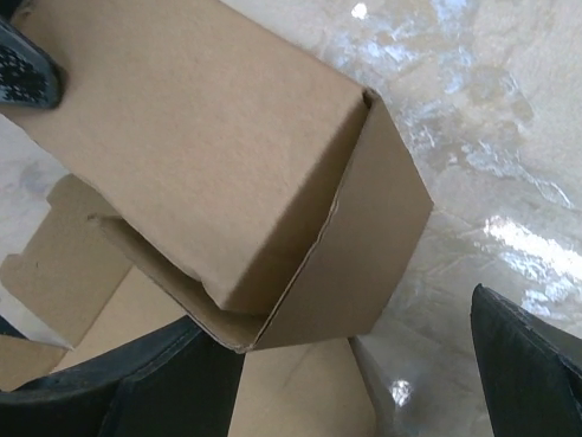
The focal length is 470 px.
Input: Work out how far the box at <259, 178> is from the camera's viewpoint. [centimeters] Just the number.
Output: 10.1
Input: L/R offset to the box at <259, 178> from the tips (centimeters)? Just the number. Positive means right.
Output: -2.1
